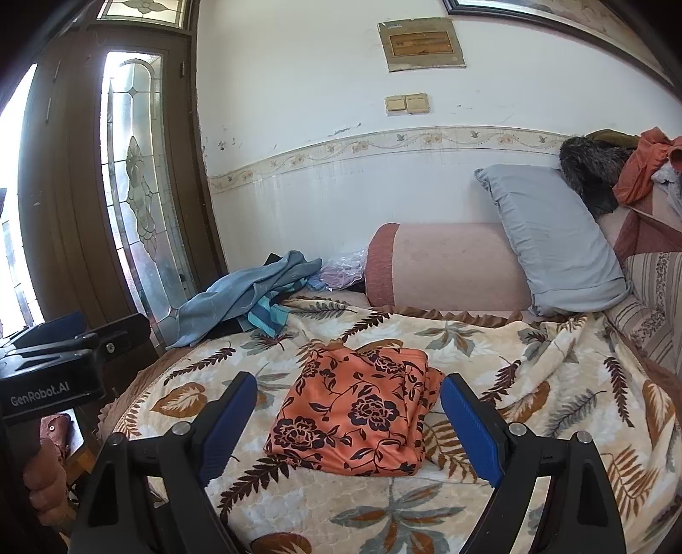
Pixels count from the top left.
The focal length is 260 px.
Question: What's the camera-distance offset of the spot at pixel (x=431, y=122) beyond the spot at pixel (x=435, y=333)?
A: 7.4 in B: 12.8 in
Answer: A

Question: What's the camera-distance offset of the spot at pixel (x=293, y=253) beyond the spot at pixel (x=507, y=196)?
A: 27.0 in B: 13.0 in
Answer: B

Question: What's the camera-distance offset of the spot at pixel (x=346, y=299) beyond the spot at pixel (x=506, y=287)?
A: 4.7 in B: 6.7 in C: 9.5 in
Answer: B

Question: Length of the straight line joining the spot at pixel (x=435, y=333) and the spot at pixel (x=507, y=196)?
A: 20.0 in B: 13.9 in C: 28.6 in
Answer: A

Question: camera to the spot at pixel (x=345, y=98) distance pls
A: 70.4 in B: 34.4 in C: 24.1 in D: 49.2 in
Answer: B

